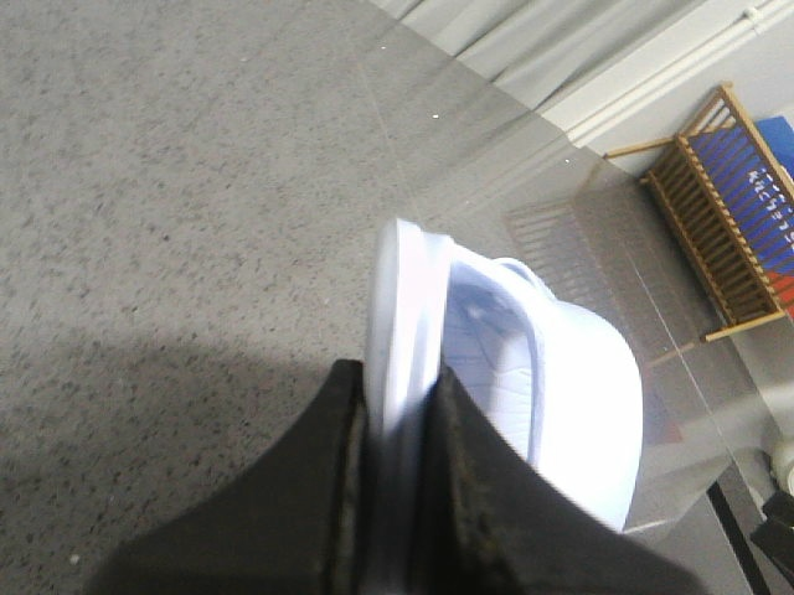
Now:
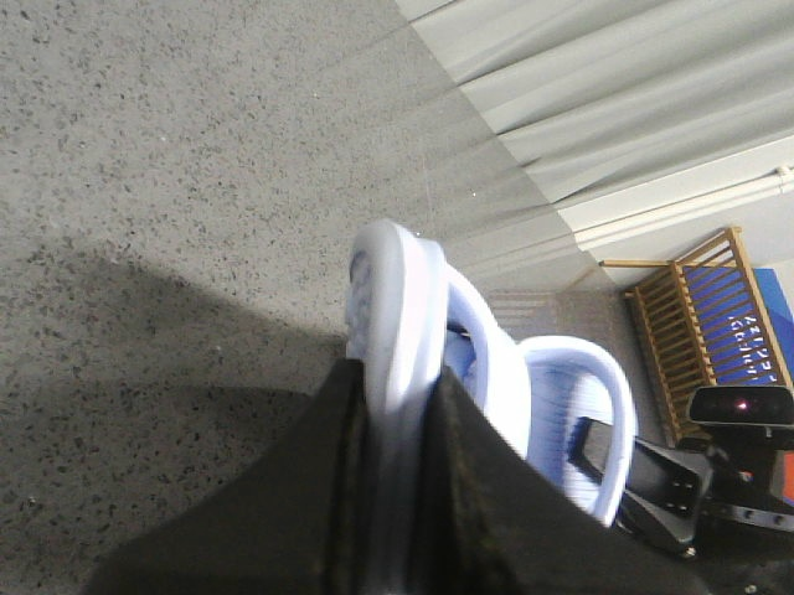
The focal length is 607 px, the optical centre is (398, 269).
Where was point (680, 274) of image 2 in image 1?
[686, 145]
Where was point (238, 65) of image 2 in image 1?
[165, 47]
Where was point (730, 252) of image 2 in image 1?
[726, 110]
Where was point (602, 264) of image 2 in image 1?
[606, 157]
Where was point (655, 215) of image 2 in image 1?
[640, 92]
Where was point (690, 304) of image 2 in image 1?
[703, 171]
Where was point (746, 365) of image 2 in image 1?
[770, 214]
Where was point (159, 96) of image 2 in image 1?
[98, 86]
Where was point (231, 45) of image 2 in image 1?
[154, 32]
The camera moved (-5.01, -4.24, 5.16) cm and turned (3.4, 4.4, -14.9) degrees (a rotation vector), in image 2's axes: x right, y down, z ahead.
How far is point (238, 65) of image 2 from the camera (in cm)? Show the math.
Same point in image 1: (165, 47)
Lens distortion: small
Corrected for the turn = (165, 47) rotated by (-3.4, -4.4, 14.9) degrees = (178, 23)
Parallax in x = 178 − 238 = -60 px
Pixels from centre = 178 − 398 = -220 px
Depth = (focal length × move right − pixels from centre × move ahead) ÷ parallax = (607 × (-5.01) − (-220) × 5.16) ÷ (-60) = (-3041.07 − (-1135.2)) ÷ (-60) = -1905.87 ÷ (-60) = 31.8 cm
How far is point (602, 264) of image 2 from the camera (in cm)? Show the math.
Same point in image 1: (606, 157)
Lens distortion: small
Corrected for the turn = (606, 157) rotated by (-3.4, -4.4, 14.9) degrees = (571, 245)
Parallax in x = 571 − 602 = -31 px
Pixels from centre = 571 − 398 = 173 px
Depth = (focal length × move right − pixels from centre × move ahead) ÷ parallax = (607 × (-5.01) − 173 × 5.16) ÷ (-31) = (-3041.07 − 892.68) ÷ (-31) = -3933.75 ÷ (-31) = 126.9 cm
